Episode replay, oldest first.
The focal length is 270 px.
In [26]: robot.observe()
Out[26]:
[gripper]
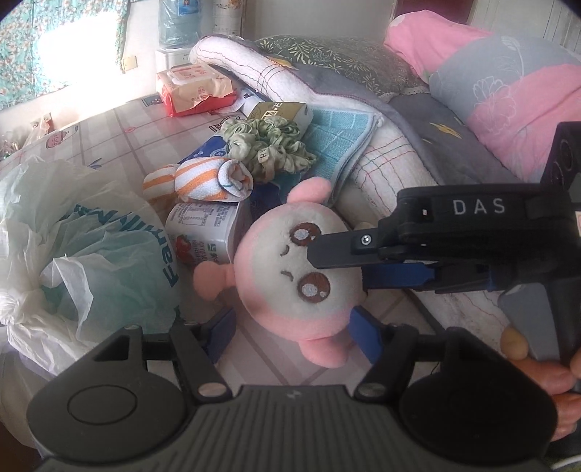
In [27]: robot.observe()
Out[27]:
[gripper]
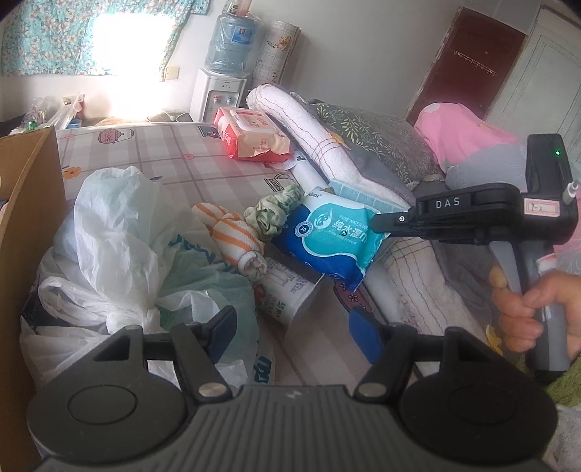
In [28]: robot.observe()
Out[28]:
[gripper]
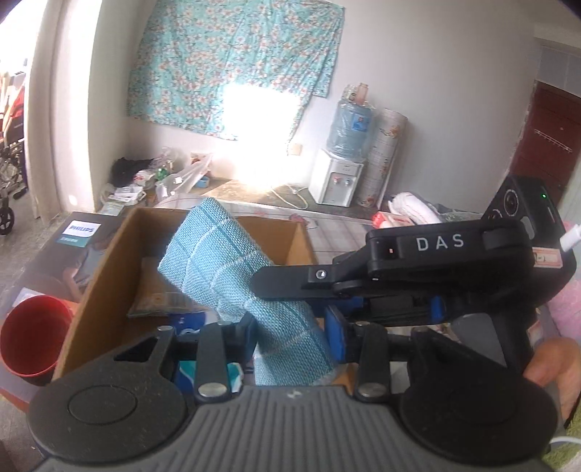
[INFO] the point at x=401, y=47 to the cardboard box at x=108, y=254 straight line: 214.5 cm
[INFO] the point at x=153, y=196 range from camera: 149.2 cm
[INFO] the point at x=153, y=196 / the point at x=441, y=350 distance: 172.0 cm
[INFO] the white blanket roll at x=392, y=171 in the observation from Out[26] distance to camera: 25.6 cm
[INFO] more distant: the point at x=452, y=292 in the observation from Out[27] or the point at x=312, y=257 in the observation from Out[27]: the point at x=452, y=292 in the observation from Out[27]
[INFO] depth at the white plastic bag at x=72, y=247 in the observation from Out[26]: 12.2 cm
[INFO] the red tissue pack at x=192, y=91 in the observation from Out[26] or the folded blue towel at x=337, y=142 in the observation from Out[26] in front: the folded blue towel
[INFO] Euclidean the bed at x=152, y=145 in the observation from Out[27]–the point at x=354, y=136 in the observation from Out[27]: 39.6 cm
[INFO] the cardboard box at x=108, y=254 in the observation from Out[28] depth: 28.8 cm
